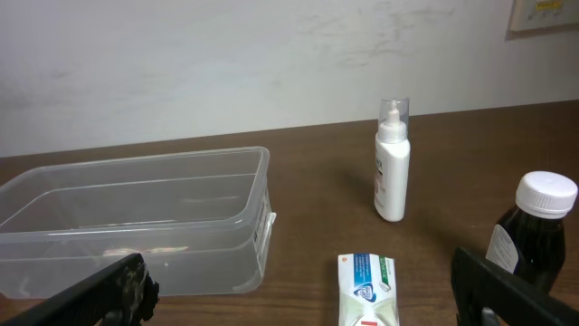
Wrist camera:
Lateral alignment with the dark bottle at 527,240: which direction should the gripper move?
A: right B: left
A: right
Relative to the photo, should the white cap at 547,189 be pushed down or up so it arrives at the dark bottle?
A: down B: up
A: down
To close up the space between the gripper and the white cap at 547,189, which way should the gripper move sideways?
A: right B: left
A: right
